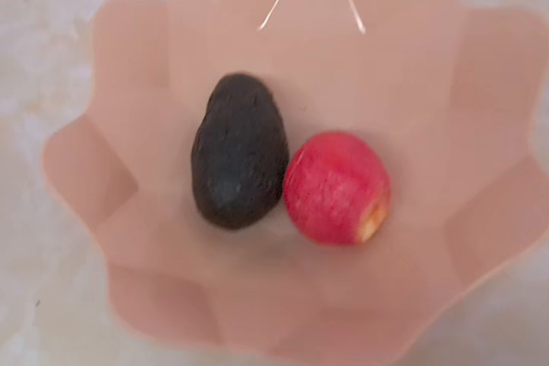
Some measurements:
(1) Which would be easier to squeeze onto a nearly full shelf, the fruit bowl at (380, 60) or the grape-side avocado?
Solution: the grape-side avocado
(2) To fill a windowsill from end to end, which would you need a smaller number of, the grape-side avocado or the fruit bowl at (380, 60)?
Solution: the fruit bowl
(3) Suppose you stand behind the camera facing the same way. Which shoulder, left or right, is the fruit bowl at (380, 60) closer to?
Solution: right
